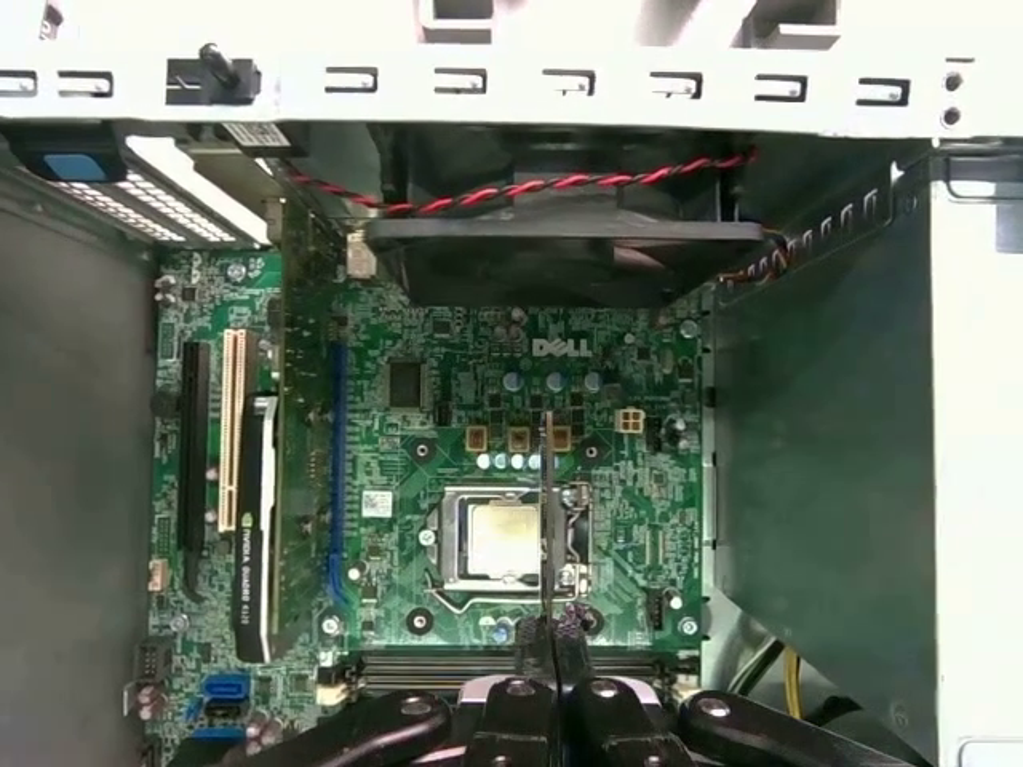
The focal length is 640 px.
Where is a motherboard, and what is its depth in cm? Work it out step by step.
Position in the image: (354, 504)
Edge pixels: (154, 483), (699, 479)
Apparent span = sqrt((699 - 154)^2 + (483 - 479)^2) = 545 px
Physical span ≈ 24.2 cm
Depth = focal length * physical span / apparent span = 640 * 24.2 / 545 = 28.4 cm
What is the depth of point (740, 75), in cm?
12.9
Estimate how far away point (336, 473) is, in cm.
26.7
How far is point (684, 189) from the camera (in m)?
0.144
